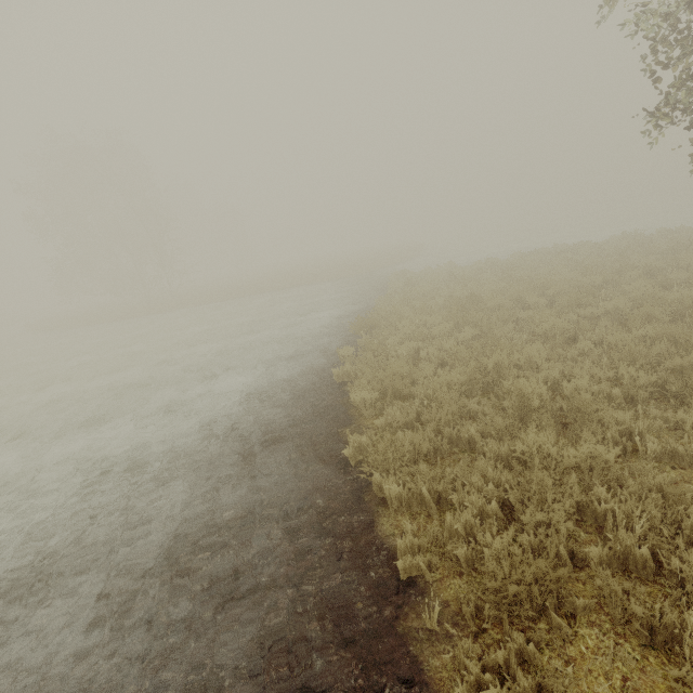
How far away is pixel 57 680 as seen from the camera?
3.01 metres

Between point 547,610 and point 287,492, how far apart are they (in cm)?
312

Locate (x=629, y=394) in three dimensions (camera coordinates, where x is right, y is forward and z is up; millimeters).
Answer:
(4057, 4965, -690)

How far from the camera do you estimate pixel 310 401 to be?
729 centimetres

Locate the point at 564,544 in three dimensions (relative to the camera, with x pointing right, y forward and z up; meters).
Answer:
(1.91, 3.03, -1.73)

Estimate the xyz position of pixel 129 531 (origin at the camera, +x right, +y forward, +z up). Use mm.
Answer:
(-2900, 4629, -2466)

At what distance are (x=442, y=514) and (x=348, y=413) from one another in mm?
2890

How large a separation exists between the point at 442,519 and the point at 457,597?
35.4 inches

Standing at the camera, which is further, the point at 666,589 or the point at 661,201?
the point at 661,201

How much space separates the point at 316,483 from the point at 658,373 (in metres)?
5.33

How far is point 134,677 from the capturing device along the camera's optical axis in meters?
2.91

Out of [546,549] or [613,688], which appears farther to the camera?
[546,549]

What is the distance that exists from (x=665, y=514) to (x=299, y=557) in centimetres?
347

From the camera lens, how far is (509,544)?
3016 mm

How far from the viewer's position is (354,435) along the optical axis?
5.05 m

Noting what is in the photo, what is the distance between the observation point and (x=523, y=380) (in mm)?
4988

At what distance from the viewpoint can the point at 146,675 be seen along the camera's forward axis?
291cm

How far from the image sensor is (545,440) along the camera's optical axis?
12.8ft

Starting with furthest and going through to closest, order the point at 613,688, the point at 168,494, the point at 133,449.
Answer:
the point at 133,449, the point at 168,494, the point at 613,688

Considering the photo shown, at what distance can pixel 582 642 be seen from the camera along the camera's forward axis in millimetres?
2533

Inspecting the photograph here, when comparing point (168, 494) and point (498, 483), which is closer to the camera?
point (498, 483)

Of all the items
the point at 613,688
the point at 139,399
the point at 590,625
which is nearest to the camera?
the point at 613,688

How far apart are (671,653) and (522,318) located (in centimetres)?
752
